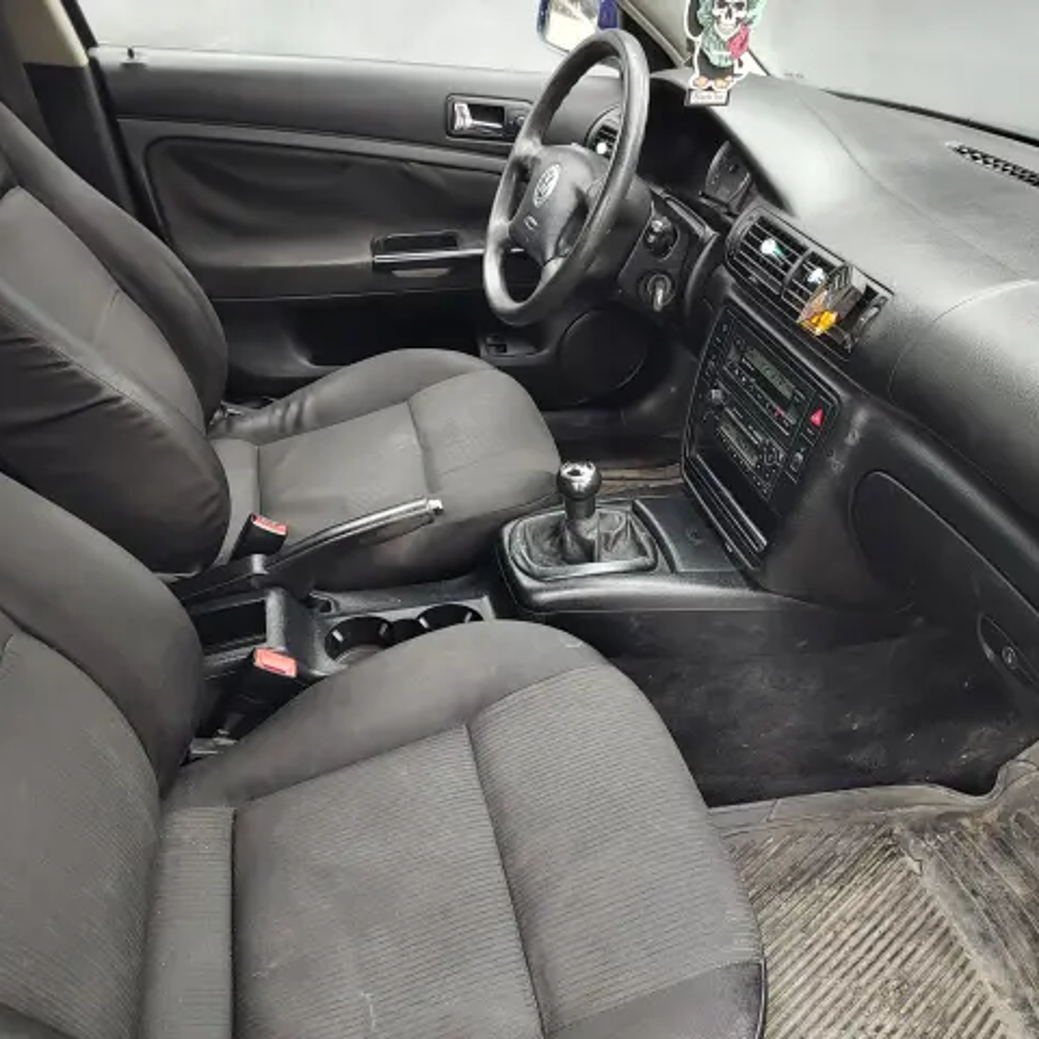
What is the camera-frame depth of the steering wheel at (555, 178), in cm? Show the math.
Edge pixels: (628, 33), (506, 324)
Actual span parallel to the image plane ≈ 41.5 cm
Apparent span = √((628 - 506)² + (324 - 33)²) = 316 px
Focal length ≈ 920 px
Depth = focal length × actual span / apparent span = 920 × 41.5 / 316 = 120.8 cm
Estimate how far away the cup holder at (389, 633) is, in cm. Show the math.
Edge pixels: (326, 654), (471, 606)
Actual span parallel to the image plane ≈ 16.9 cm
Apparent span = √((471 - 326)² + (654 - 606)²) = 153 px
Depth = focal length × actual span / apparent span = 920 × 16.9 / 153 = 101.6 cm
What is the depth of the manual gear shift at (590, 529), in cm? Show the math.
Edge pixels: (504, 542), (654, 543)
Actual span parallel to the image plane ≈ 17.0 cm
Apparent span = √((654 - 504)² + (543 - 542)²) = 150 px
Depth = focal length × actual span / apparent span = 920 × 17.0 / 150 = 104.3 cm
